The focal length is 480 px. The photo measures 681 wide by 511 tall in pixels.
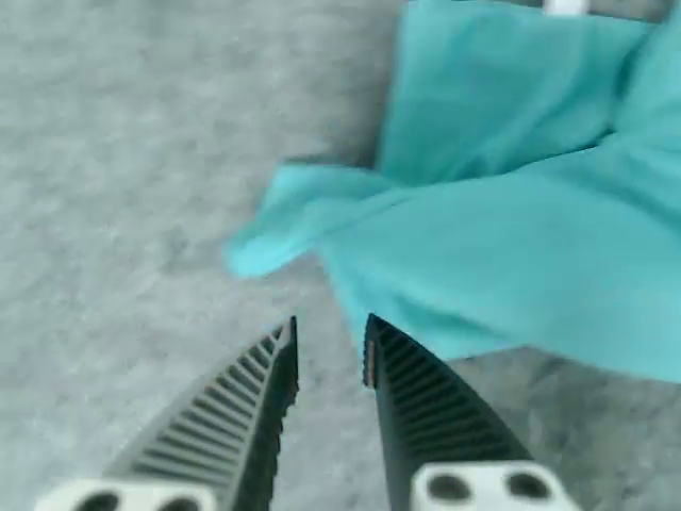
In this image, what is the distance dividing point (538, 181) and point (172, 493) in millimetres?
163

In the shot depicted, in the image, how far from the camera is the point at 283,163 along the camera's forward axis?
0.196 metres

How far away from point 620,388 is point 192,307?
0.193 m

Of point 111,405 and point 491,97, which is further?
point 111,405

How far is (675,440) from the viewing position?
0.719 feet

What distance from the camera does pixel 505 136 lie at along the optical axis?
189mm

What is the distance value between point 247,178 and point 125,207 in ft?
0.176

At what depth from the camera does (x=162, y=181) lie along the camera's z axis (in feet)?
0.655

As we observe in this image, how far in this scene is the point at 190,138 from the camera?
0.195 m

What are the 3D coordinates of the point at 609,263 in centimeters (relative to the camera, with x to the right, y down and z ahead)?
(10.4, 0.2, 18.6)

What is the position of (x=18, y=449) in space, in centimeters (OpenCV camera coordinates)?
(-15.6, 9.3, 23.3)

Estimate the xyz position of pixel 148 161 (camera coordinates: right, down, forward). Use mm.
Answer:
(-78, -40, 198)

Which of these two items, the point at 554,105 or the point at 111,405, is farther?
the point at 111,405

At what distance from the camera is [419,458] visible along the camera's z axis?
3.22 inches

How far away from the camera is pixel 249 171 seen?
197 mm

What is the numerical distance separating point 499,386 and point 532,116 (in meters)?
0.116

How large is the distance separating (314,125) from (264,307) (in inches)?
3.16

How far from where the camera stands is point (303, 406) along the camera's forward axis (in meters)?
0.221

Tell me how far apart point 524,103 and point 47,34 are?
187mm

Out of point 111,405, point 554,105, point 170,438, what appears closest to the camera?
point 170,438

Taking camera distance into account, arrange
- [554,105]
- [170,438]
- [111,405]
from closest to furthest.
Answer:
[170,438], [554,105], [111,405]

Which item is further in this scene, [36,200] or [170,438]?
[36,200]

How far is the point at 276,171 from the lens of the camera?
0.196 metres
